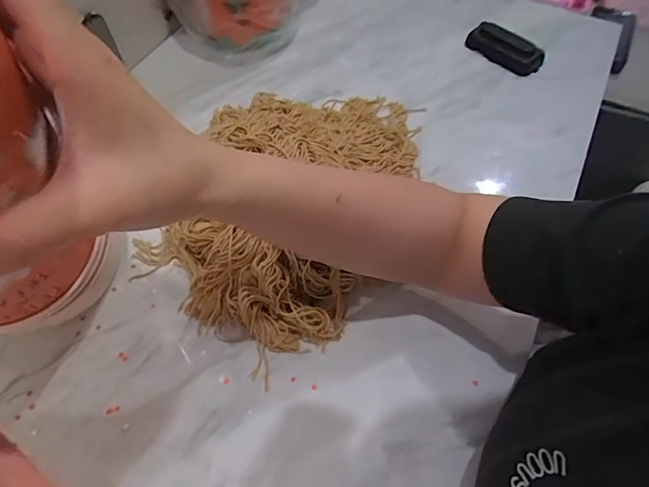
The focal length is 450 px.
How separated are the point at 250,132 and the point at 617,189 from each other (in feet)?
2.225

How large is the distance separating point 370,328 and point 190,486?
204 millimetres

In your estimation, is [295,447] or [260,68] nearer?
[295,447]

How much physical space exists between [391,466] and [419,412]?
52 millimetres

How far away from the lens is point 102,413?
396 millimetres

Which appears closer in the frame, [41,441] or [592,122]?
[41,441]

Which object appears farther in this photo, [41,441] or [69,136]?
[41,441]

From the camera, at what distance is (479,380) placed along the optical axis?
414mm

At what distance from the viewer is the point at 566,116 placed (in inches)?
22.74

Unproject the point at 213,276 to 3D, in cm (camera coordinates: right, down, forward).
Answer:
(-10.2, 3.1, 42.0)

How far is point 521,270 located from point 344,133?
0.266m

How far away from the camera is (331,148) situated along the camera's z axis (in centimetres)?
46.8

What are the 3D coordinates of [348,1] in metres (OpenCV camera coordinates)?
(0.037, -0.377, 0.708)

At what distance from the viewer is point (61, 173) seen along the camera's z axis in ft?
0.581

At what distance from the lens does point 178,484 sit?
0.369 metres

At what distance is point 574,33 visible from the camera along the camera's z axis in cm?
66.0

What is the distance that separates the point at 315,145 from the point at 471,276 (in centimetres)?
20.6

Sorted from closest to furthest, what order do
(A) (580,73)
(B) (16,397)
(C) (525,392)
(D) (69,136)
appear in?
1. (D) (69,136)
2. (C) (525,392)
3. (B) (16,397)
4. (A) (580,73)

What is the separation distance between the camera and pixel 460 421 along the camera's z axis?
0.395 meters

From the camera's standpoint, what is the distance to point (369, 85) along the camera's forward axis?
621 millimetres

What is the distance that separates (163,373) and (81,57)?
0.309 metres

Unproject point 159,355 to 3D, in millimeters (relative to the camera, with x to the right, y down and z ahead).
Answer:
(-155, 105, 424)

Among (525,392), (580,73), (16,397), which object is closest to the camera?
(525,392)
